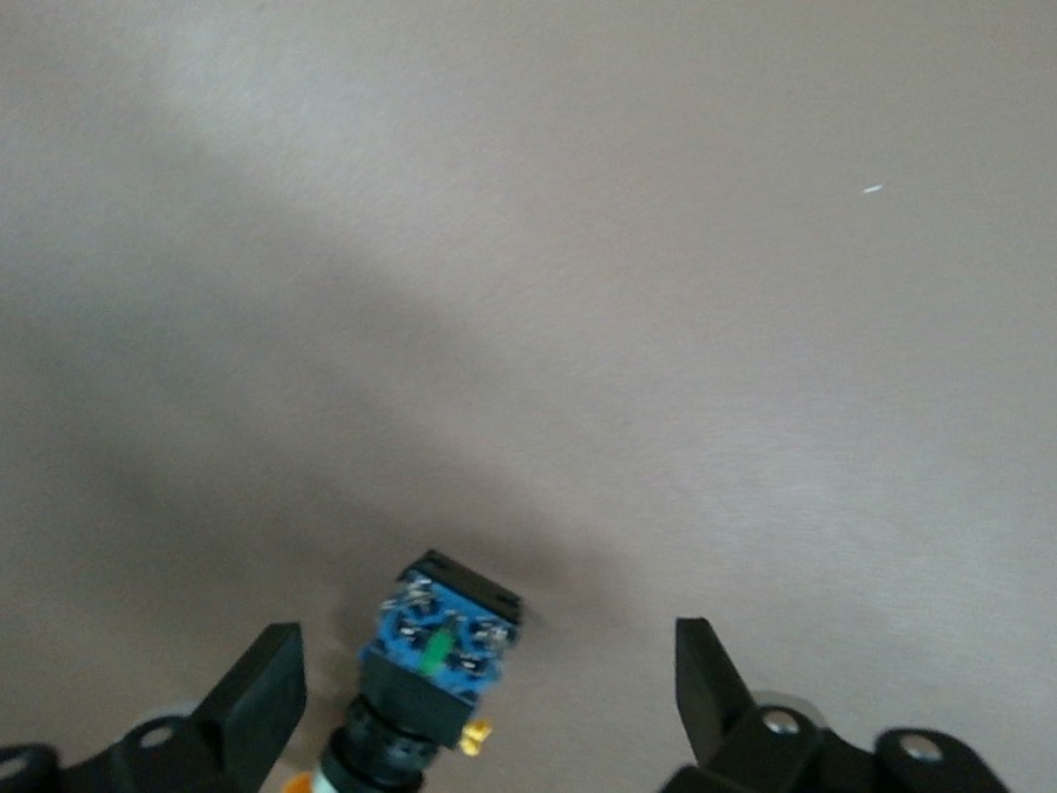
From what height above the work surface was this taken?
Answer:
It's 0.200 meters up.
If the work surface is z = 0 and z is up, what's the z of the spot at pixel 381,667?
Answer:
Its height is 0.019 meters.
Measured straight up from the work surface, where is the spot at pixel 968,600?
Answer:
It's 0.000 meters up.
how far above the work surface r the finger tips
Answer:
The tips are 0.034 meters up.
